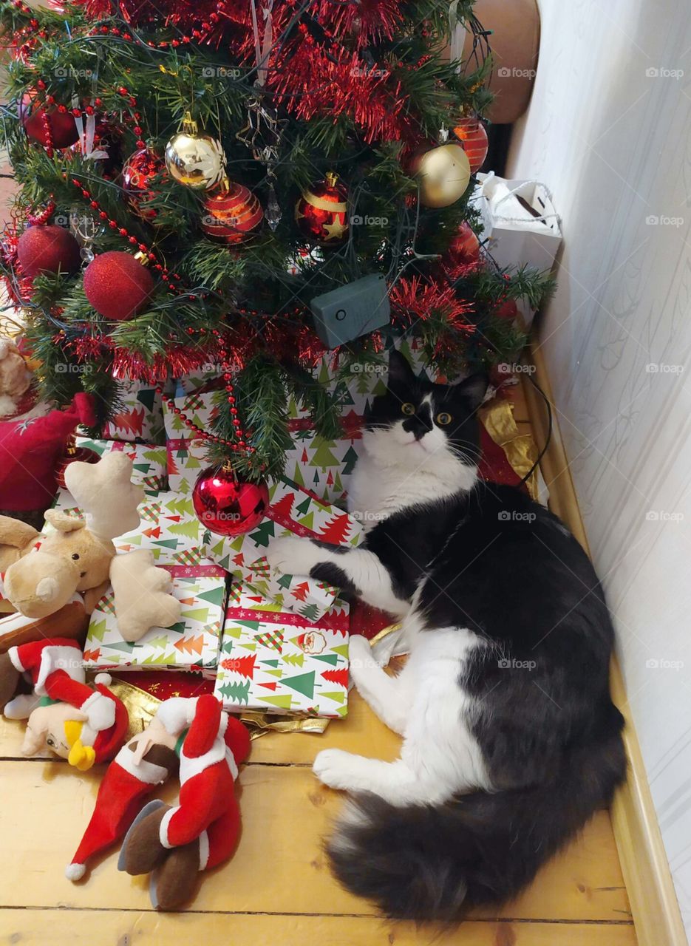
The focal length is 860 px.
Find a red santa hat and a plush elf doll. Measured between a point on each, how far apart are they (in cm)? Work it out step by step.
Red santa hat: at (115, 806), depth ≈ 86.2 cm
Plush elf doll: at (195, 806), depth ≈ 83.1 cm
Difference in the image plane ≈ 8.6 cm
Depth difference = 86.2 - 83.1 = 3.1 cm
Straight-line distance = sqrt(difference in the image plane^2 + depth difference^2) = sqrt(8.6^2 + 3.1^2) = 9.1 cm
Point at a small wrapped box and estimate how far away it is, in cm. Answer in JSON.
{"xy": [276, 524], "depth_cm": 103.6}
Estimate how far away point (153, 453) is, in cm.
111.6
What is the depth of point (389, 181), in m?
0.83
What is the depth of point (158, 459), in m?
1.12
